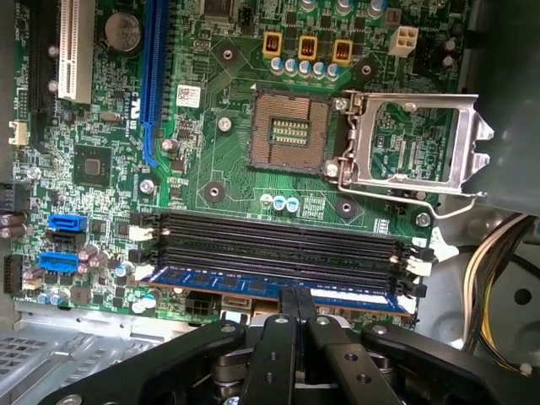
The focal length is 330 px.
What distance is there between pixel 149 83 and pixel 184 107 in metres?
0.021

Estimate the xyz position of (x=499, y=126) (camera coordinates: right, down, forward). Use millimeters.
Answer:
(105, -37, 152)

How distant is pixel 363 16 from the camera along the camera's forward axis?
6.81 inches

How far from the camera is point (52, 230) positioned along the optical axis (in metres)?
0.189

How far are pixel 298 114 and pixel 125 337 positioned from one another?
0.575 feet

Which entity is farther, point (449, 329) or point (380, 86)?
point (449, 329)

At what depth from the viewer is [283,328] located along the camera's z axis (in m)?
0.110

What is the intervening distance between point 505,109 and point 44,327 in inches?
11.30

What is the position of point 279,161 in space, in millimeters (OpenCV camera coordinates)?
(5, -25, 183)

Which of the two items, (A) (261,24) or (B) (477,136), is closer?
(B) (477,136)

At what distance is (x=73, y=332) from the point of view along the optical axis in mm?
210

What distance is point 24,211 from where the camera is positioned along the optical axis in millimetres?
192

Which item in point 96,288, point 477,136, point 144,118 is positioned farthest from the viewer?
point 96,288

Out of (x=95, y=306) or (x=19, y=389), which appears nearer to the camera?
(x=19, y=389)

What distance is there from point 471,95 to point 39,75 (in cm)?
22.0

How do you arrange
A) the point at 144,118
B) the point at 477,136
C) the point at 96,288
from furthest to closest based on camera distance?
the point at 96,288 → the point at 144,118 → the point at 477,136

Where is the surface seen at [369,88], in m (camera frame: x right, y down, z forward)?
(0.053, -0.063, 0.178)

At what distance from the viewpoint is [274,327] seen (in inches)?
4.37

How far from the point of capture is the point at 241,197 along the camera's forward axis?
18.8cm

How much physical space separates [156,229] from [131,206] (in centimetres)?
2.6

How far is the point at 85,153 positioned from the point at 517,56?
0.222 m

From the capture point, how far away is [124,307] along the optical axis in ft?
0.654

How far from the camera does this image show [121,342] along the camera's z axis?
8.16 inches
